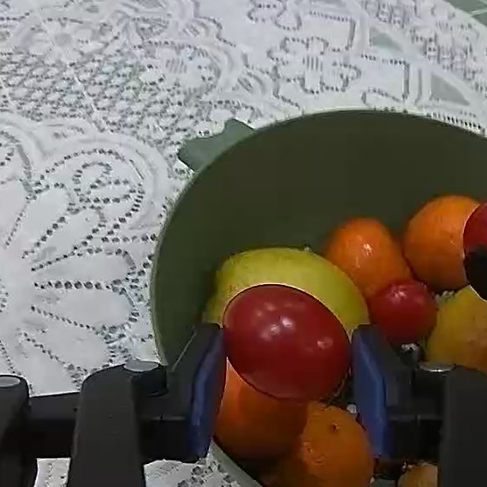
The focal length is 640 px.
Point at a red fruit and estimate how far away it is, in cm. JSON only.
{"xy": [284, 341], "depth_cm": 14.5}
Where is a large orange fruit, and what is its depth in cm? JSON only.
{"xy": [327, 469], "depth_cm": 21.5}
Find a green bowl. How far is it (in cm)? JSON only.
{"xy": [284, 183], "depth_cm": 28.4}
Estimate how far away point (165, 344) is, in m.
0.199
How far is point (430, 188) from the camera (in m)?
0.307
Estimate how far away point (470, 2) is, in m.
0.564
